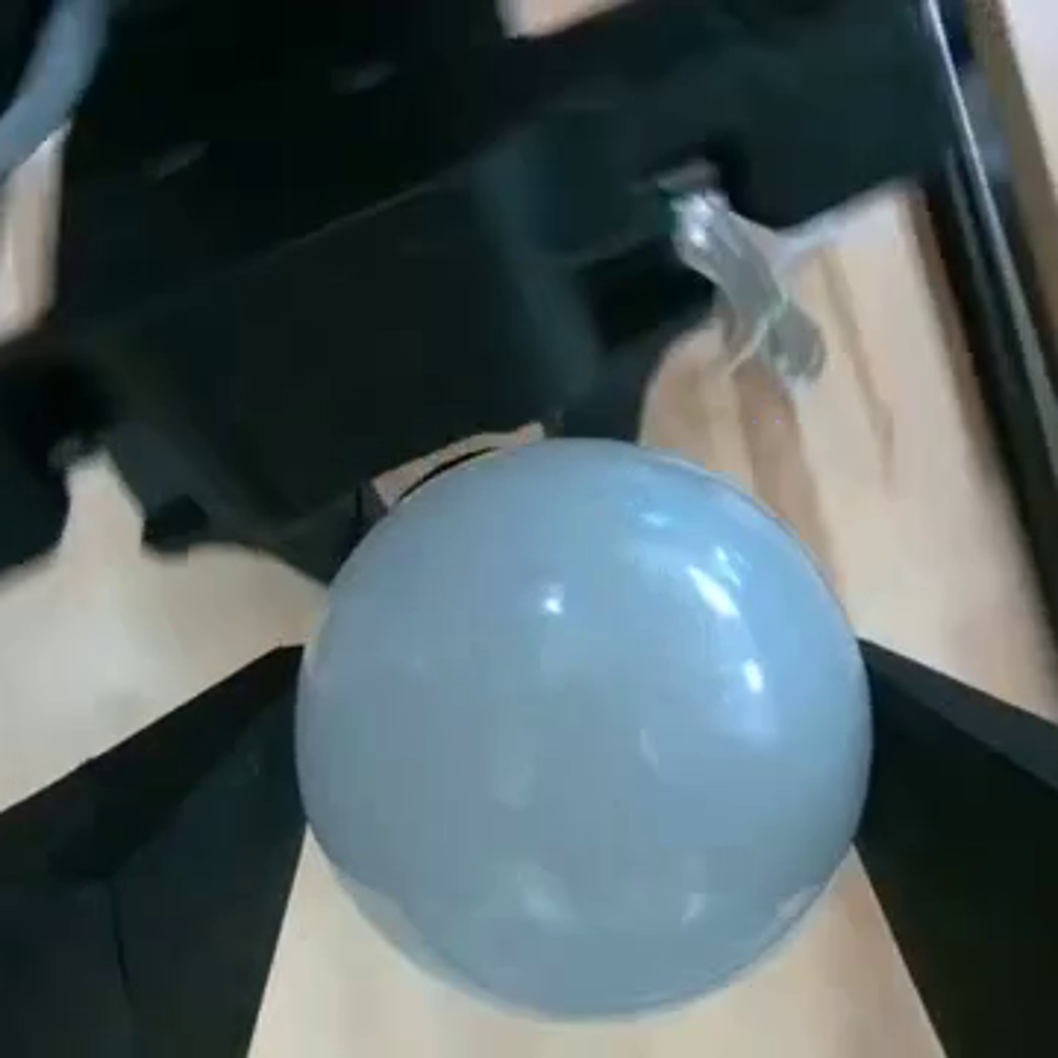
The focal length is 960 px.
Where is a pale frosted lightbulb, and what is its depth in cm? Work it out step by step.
Position in the image: (586, 703)
Endpoints: (379, 525), (787, 932)
Span in pixels = √((787 − 379)² + (932 − 525)²) = 576 px
Actual span ≈ 5.6 cm
Distance from the camera = focal length × actual span / span in pixels = 960 × 5.6 / 576 = 9.3 cm
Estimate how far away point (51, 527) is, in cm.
15.5
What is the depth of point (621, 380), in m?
0.176
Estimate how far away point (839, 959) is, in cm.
41.5
